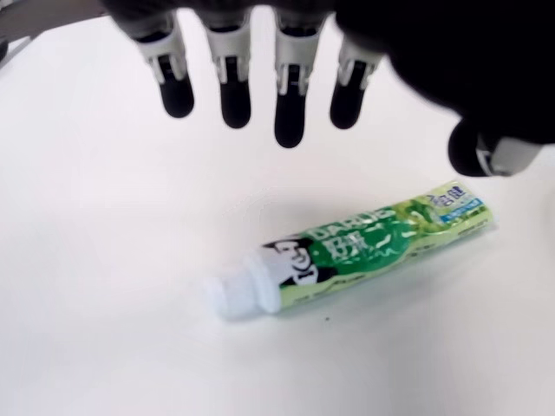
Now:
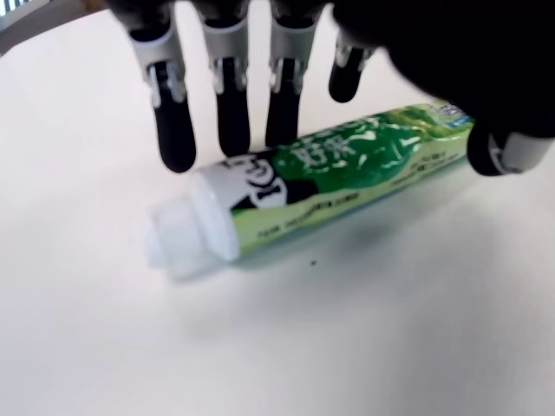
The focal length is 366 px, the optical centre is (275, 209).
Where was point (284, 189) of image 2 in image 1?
[316, 272]
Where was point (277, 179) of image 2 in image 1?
[312, 266]
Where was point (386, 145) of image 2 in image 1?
[390, 238]
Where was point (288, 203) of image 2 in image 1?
[317, 282]
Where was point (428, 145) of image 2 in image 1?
[422, 239]
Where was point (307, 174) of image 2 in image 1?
[333, 264]
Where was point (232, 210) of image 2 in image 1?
[280, 285]
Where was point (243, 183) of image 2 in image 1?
[289, 266]
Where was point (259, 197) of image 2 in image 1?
[299, 277]
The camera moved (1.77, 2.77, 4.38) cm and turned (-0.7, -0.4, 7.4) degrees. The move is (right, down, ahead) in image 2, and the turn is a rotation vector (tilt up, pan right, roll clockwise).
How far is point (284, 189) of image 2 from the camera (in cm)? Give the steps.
Same point in image 1: (316, 272)
Lens distortion: small
Corrected for the turn = (316, 272) rotated by (0.7, 0.4, -7.4) degrees = (326, 262)
Shift in y = 262 − 189 = 73 px
Pixels from centre = 262 − 209 = 53 px
Depth = (focal length × move down − pixels from centre × move ahead) ÷ shift = (366 × 2.77 − 53 × 4.38) ÷ 73 = (1013.82 − 232.14) ÷ 73 = 781.68 ÷ 73 = 10.7 cm
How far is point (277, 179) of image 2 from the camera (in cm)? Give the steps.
Same point in image 1: (312, 266)
Lens distortion: small
Corrected for the turn = (312, 266) rotated by (0.7, 0.4, -7.4) degrees = (321, 256)
Shift in y = 256 − 179 = 77 px
Pixels from centre = 256 − 209 = 47 px
Depth = (focal length × move down − pixels from centre × move ahead) ÷ shift = (366 × 2.77 − 47 × 4.38) ÷ 77 = (1013.82 − 205.86) ÷ 77 = 807.96 ÷ 77 = 10.5 cm
